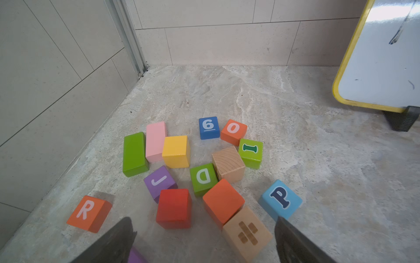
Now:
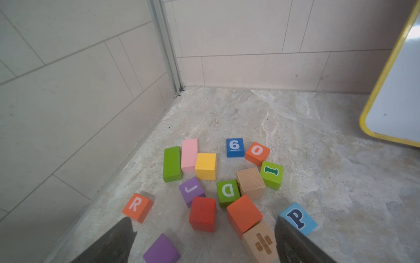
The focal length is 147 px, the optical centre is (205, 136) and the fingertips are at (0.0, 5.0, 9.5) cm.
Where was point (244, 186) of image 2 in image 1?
[221, 169]
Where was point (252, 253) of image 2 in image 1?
[235, 246]
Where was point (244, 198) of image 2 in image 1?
[222, 182]
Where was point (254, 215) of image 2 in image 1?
[235, 201]
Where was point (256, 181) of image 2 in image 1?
[234, 161]
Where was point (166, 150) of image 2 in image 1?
[126, 138]
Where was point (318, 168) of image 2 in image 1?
[296, 141]
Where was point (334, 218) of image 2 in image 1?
[316, 190]
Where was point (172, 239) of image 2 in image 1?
[138, 246]
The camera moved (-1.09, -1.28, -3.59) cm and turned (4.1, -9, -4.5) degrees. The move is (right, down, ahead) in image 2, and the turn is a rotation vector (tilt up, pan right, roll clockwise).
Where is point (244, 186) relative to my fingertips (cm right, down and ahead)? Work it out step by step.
Same point in image 1: (221, 169)
Lens distortion: small
Without the rotation = (221, 169) rotated by (-4.1, 9, 4.5) degrees = (242, 184)
Shift in x = 242 - 244 = -2 px, too small to triangulate
Depth by eye ≈ 18.7 cm
Right of the camera ≈ 5.0 cm
Down from the camera ≈ 5.9 cm
From the fingertips = (right, down, depth) - fingertips = (5.0, 5.9, 18.7) - (0.0, 5.0, 9.5) = (5.0, 0.9, 9.2) cm
Between the fingers? no
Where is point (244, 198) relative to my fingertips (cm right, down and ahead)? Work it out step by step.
Same point in image 1: (222, 182)
Lens distortion: small
Without the rotation = (222, 182) rotated by (-4.1, 9, 4.5) degrees = (242, 198)
Shift in x = 242 - 244 = -2 px, too small to triangulate
Depth by eye ≈ 17.7 cm
Right of the camera ≈ 4.7 cm
Down from the camera ≈ 6.9 cm
From the fingertips = (right, down, depth) - fingertips = (4.7, 6.9, 17.7) - (0.0, 5.0, 9.5) = (4.7, 1.9, 8.2) cm
Between the fingers? no
